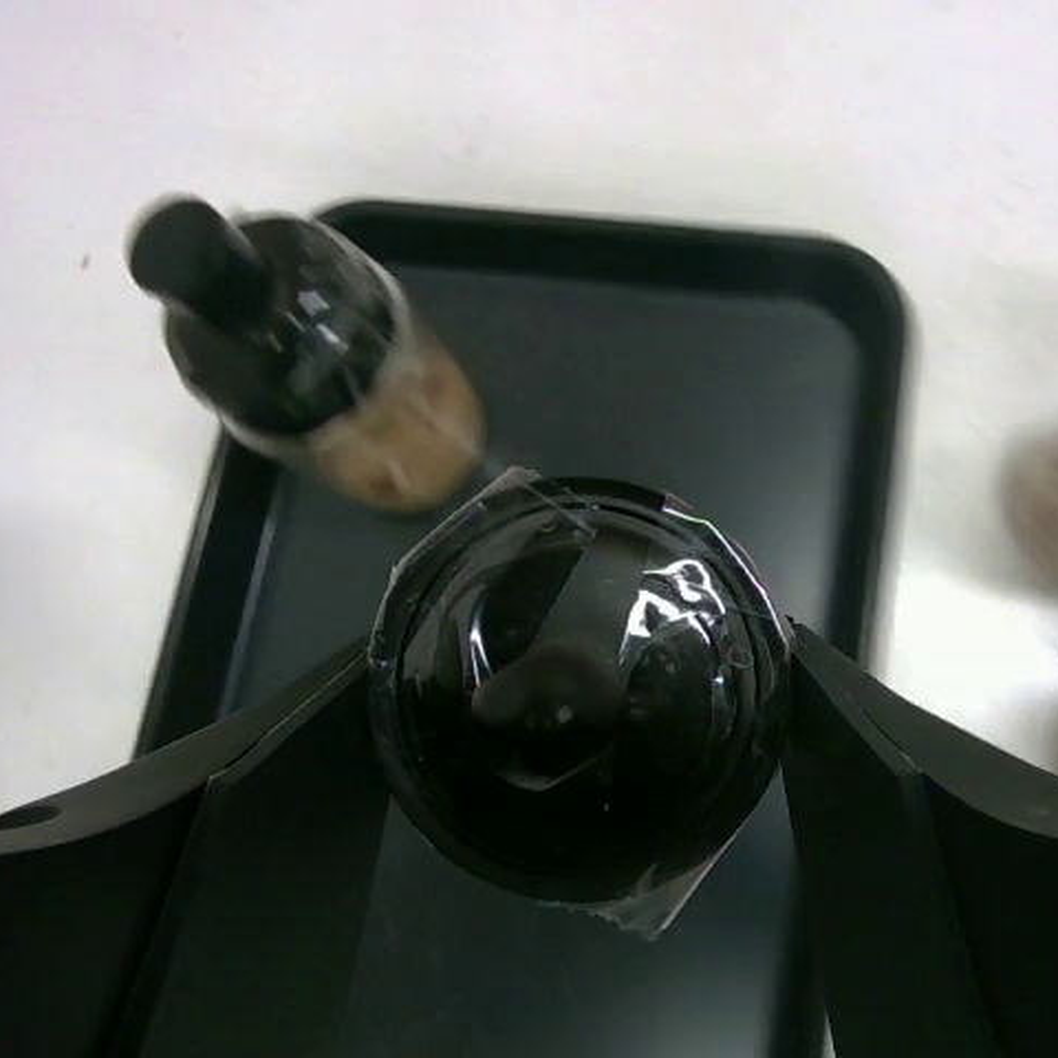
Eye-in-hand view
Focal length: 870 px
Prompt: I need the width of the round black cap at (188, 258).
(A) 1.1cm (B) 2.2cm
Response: B

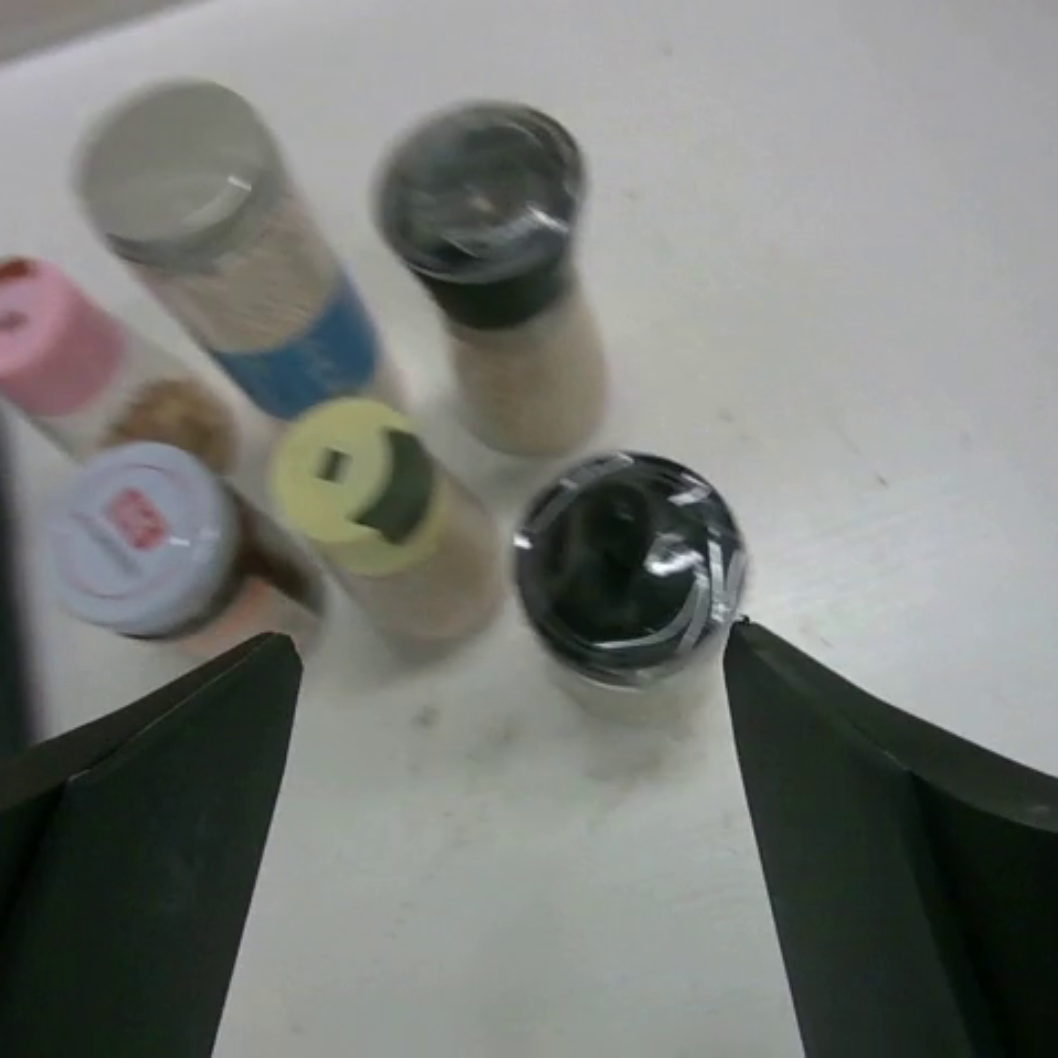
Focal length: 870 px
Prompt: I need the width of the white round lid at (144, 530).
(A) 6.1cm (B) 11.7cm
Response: A

